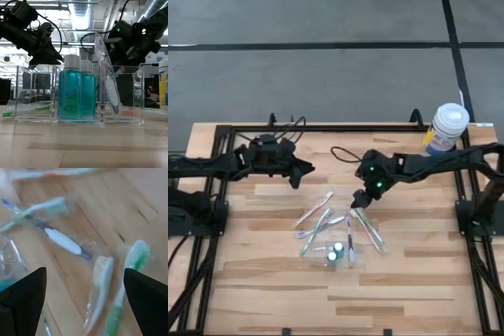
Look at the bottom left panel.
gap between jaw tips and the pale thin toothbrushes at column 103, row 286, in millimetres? 60 millimetres.
